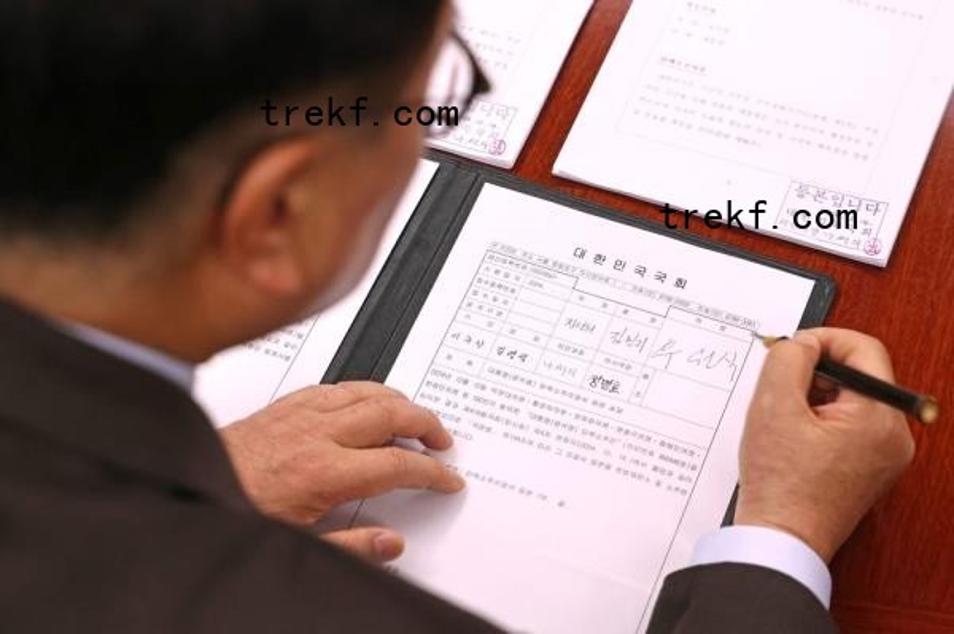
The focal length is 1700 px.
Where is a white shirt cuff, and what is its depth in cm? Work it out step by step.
Pixel: (767, 555)
Edge pixels: (700, 539), (830, 574)
Span in the image = sqrt((830 - 700)**2 + (574 - 539)**2) = 135 px
Physical span ~ 7.6 cm
Depth = focal length * physical span / span in the image = 1700 * 7.6 / 135 = 95.7 cm
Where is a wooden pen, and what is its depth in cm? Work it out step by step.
Pixel: (873, 386)
Edge pixels: (752, 334), (940, 415)
Span in the image = sqrt((940 - 752)**2 + (415 - 334)**2) = 205 px
Physical span ~ 11.7 cm
Depth = focal length * physical span / span in the image = 1700 * 11.7 / 205 = 97.0 cm
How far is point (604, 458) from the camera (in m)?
1.033
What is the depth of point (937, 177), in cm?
115.2
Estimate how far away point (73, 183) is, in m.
0.719
